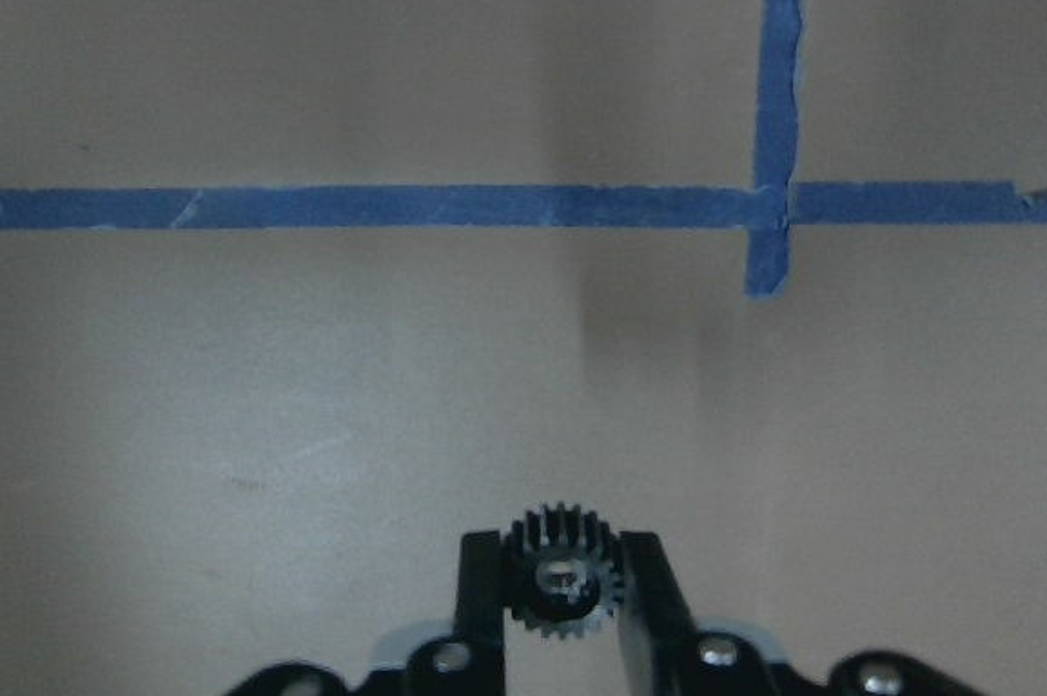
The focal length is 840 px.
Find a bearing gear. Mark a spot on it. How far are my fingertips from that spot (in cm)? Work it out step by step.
Where the fingertips would meet: at (559, 586), depth ≈ 16.0 cm
Bearing gear: at (563, 559), depth ≈ 15.5 cm
Ahead = object depth - fingertip depth = 15.5 - 16.0 = -0.5 cm
Right of the fingertips ≈ 0.0 cm
Down from the fingertips ≈ -0.7 cm
Distance = sqrt(ahead^2 + right^2 + down^2) = sqrt((-0.5)^2 + 0.0^2 + (-0.7)^2) = 0.9 cm
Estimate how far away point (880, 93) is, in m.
0.191
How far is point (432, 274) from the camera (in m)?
0.206
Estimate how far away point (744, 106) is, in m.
0.193
